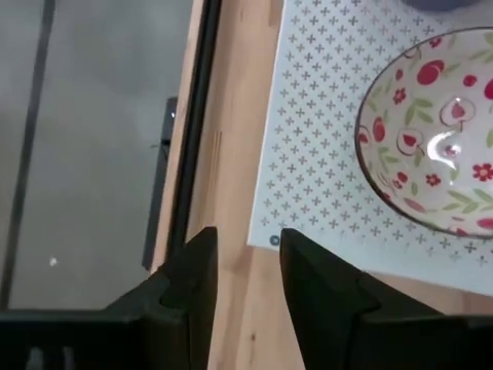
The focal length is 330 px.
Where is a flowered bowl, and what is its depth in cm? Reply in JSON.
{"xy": [458, 134], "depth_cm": 22.4}
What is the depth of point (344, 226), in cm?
26.8
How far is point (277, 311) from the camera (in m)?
0.416
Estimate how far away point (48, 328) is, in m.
0.034
